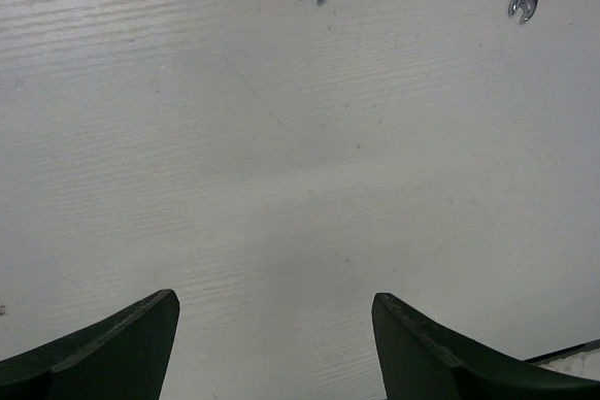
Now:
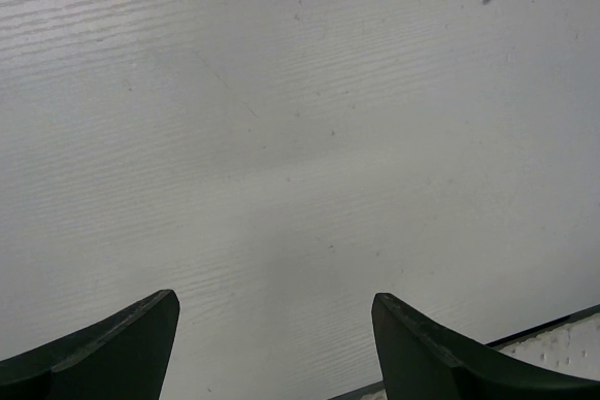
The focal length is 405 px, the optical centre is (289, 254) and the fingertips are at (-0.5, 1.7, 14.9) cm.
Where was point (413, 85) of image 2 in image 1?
[442, 103]
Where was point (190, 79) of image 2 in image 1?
[218, 84]
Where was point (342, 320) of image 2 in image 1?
[354, 334]
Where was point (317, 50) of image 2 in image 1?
[348, 61]
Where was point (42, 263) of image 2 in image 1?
[58, 260]
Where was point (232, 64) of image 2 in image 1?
[261, 71]
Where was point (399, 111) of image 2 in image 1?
[426, 128]
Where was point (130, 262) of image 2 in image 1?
[145, 264]
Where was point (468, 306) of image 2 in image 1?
[482, 328]
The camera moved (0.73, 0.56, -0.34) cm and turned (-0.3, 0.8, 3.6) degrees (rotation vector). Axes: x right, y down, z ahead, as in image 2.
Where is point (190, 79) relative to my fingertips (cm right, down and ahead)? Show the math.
Same point in image 1: (218, 84)
Lens distortion: small, but the shift is too small to rely on once the turn is undone
Estimated depth ≈ 22.0 cm
Right of the camera ≈ -5.5 cm
Down from the camera ≈ -9.6 cm
From the fingertips = (right, down, depth) − fingertips = (-5.5, -9.6, 22.0) − (-0.5, 1.7, 14.9) = (-5.0, -11.3, 7.1) cm
Would the fingertips close on that exact spot? no
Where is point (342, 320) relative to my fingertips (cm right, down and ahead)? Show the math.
Same point in image 1: (354, 334)
Lens distortion: small
Corrected for the turn = (354, 334) rotated by (0.3, -0.8, -3.6) degrees = (353, 328)
Parallax in x = 353 − 342 = 11 px
Pixels from centre = 353 − 289 = 64 px
Depth = (focal length × move right − pixels from centre × move ahead) / parallax = (405 × 0.73 − 64 × (-0.34)) / 11 = (295.65 − (-21.76)) / 11 = 317.41 / 11 = 28.9 cm
Right of the camera = (x − centre x) × depth / focal length = (342 − 289) × 28.9 / 405 = 3.8 cm
Down from the camera = (y − centre y) × depth / focal length = (320 − 254) × 28.9 / 405 = 4.7 cm
From the fingertips = (right, down, depth) − fingertips = (3.8, 4.7, 28.9) − (-0.5, 1.7, 14.9) = (4.3, 3.0, 14.0) cm
Would the fingertips close on that exact spot? no
